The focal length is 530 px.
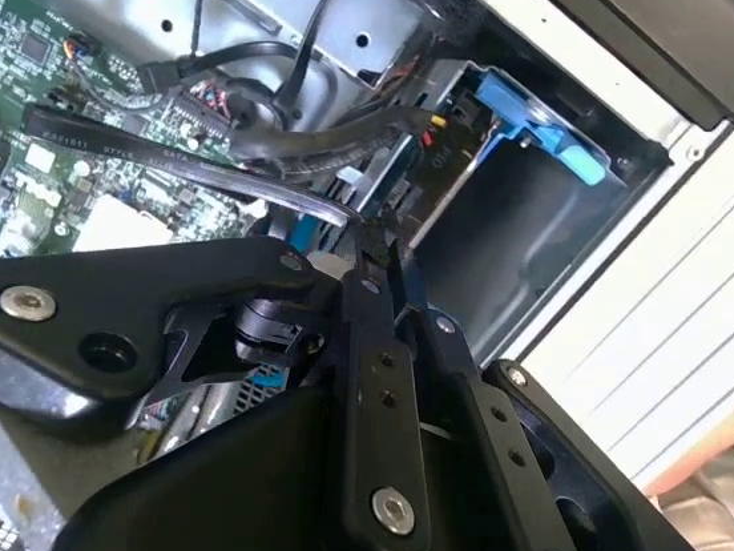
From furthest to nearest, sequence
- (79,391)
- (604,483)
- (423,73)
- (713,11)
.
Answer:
(423,73) → (713,11) → (604,483) → (79,391)

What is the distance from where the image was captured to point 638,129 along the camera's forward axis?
6.00 inches

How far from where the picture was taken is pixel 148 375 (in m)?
0.068

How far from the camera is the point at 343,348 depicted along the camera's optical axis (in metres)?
0.093

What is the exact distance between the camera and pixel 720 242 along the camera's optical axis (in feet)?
1.162

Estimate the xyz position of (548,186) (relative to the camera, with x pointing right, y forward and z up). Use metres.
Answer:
(0.078, 0.226, 0.038)

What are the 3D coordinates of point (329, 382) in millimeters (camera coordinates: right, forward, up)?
(-7, 93, -19)

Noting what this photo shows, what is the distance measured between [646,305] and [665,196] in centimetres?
24.0

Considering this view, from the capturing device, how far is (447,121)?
16.0 cm

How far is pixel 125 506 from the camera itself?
57 mm

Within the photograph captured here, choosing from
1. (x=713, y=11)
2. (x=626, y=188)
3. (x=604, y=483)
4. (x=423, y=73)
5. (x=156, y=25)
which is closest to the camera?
(x=604, y=483)

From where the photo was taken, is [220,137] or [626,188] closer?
[626,188]

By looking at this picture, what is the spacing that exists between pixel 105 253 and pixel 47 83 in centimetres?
25.0

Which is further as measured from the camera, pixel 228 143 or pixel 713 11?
pixel 228 143

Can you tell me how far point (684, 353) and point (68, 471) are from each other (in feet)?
1.399

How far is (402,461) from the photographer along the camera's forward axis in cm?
7.2

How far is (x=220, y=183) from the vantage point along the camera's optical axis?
14.3cm

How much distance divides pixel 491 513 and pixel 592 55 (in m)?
0.125

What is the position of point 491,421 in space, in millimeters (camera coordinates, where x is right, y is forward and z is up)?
(21, 87, -24)

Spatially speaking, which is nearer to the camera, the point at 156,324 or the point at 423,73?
the point at 156,324

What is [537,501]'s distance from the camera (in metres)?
0.074

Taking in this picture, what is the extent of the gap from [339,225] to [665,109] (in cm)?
9.9

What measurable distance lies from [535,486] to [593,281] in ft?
0.366
